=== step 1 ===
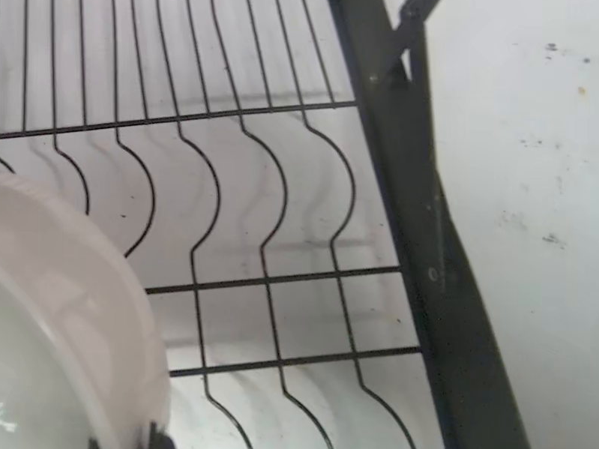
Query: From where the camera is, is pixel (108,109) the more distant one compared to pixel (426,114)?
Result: Yes
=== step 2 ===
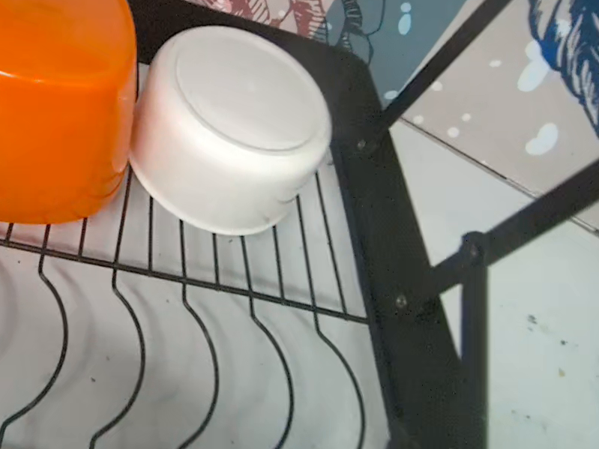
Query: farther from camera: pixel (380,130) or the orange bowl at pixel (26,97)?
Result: Pixel (380,130)
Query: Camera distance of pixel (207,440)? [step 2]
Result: Approx. 230 mm
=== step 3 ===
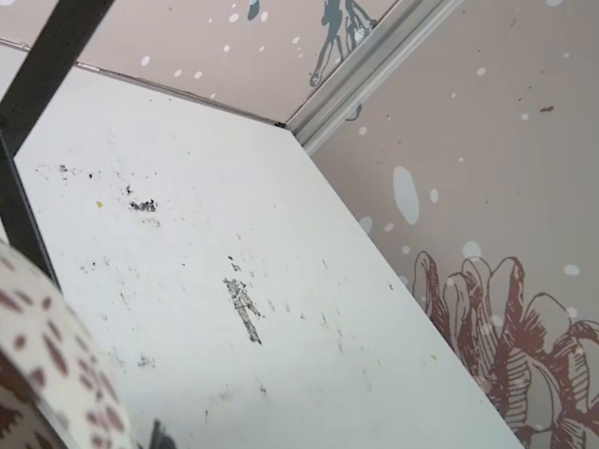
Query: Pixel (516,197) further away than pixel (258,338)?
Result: Yes
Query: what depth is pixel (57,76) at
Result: Approx. 114 mm
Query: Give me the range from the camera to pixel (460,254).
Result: Approx. 654 mm
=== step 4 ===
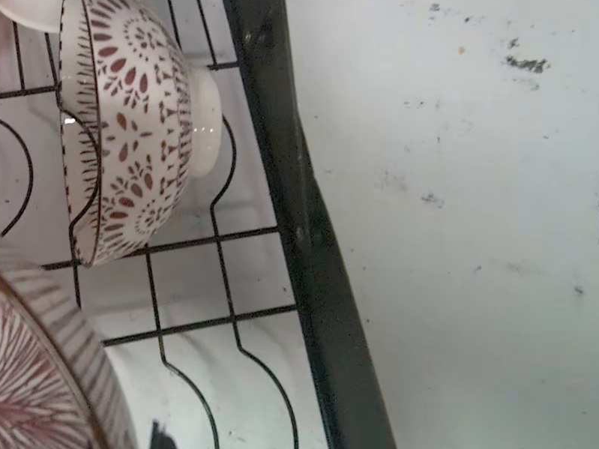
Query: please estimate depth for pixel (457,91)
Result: Approx. 351 mm
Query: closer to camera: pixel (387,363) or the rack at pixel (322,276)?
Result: The rack at pixel (322,276)
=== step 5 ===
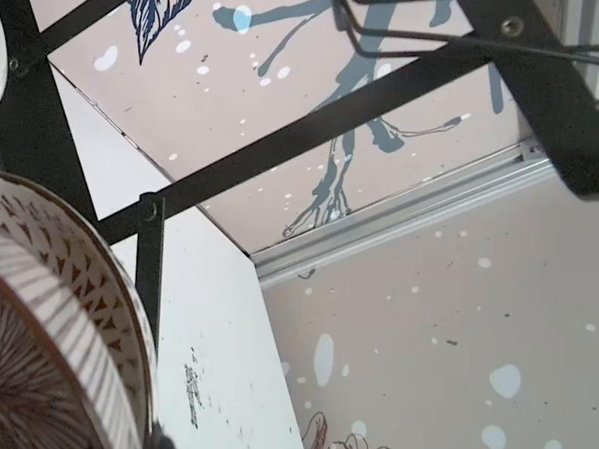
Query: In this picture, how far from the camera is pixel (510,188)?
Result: Approx. 788 mm
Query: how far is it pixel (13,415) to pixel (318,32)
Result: Approx. 475 mm
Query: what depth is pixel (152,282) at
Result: Approx. 207 mm
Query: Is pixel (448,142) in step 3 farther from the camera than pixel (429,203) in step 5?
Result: No
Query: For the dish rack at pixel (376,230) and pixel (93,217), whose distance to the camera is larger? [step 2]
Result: The dish rack at pixel (376,230)
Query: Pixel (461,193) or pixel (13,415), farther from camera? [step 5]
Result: Pixel (461,193)
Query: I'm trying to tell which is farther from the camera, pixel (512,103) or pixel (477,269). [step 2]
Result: Pixel (512,103)
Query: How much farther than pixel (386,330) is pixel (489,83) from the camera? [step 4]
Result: Approx. 66 mm
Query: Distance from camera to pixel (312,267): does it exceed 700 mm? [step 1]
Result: No
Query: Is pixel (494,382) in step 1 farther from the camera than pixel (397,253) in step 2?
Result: No
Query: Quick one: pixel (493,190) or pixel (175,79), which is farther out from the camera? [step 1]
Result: Pixel (493,190)
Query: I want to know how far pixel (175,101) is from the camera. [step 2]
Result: Approx. 236 mm
